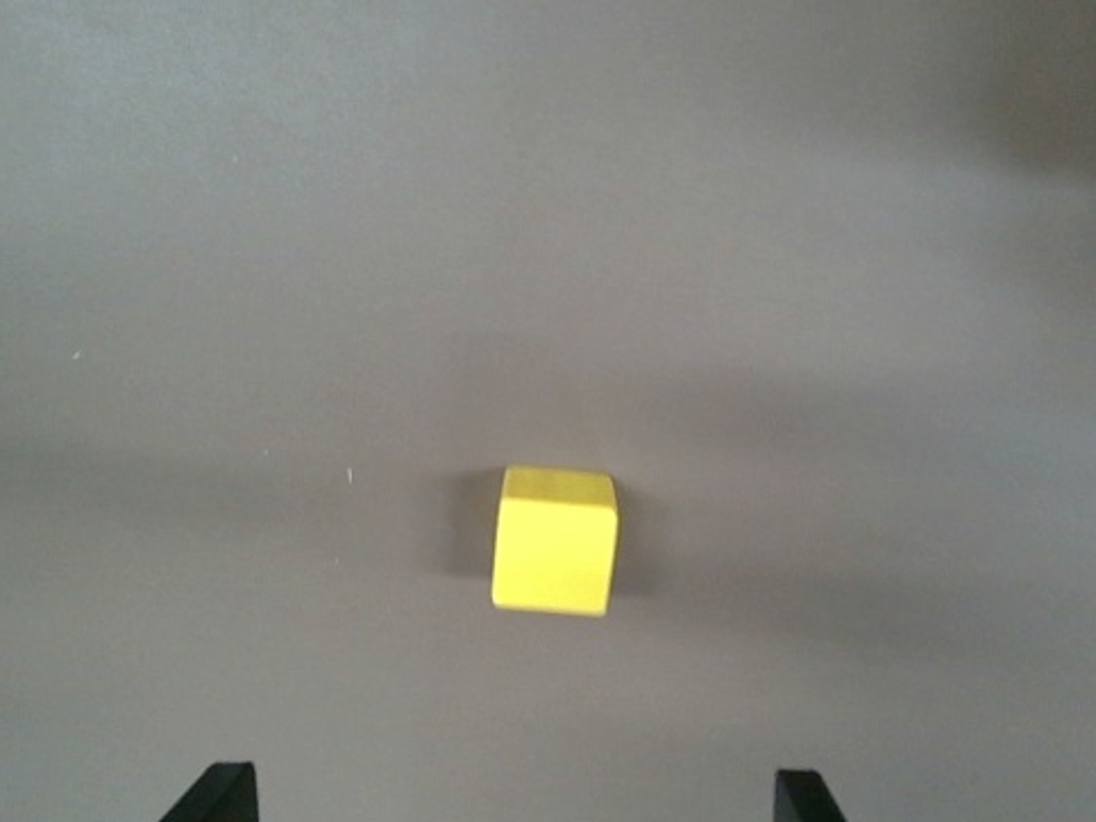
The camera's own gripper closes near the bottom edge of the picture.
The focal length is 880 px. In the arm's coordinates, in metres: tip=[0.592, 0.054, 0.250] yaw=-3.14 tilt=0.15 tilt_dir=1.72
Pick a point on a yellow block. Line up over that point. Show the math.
Yellow block: pixel (559, 514)
Spot straight below the gripper: (540, 453)
Gap right in the picture ≈ 0.008 m
Gap up in the picture ≈ -0.015 m
Picture right, in the arm's axes = (cos(yaw), sin(yaw)) = (cos(-3.14), sin(-3.14)) = (-1.000, -0.002)
Picture up, in the arm's axes = (-sin(yaw), cos(yaw)) = (0.002, -1.000)
Move = gap right · picture right + gap up · picture up = 0.008 · (-1.000, -0.002) + (-0.015) · (0.002, -1.000) = (-0.008, 0.015) m
New position = tip + move = (0.592, 0.054) + (-0.008, 0.015) = (0.584, 0.069) m
Length of the move = √((-0.008)² + 0.015²) = 0.017 m
Lined up before moving (within 0.02 m)? 0.017 < 0.02, so yes
